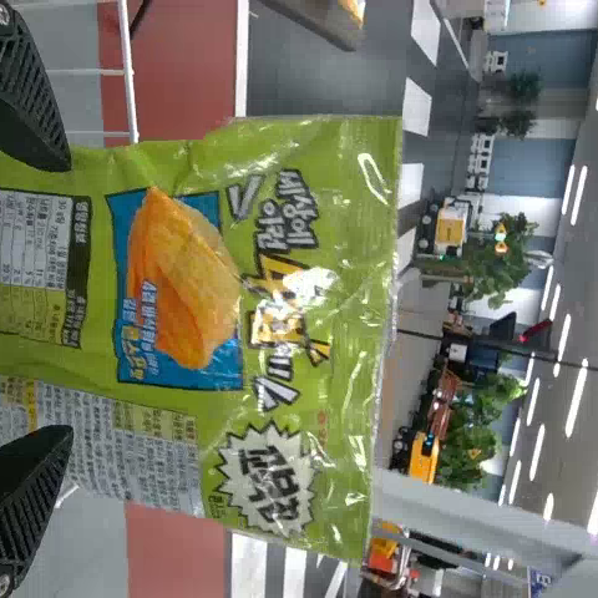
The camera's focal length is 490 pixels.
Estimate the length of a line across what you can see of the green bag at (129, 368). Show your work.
Physical size ≈ 14.0 cm
Opposite edges: (127, 499), (134, 145)
Size in the image = √((134 - 127)² + (499 - 145)²) = 354 px
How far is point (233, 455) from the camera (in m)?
0.183
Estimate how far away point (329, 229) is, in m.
0.163
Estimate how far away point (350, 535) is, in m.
0.191
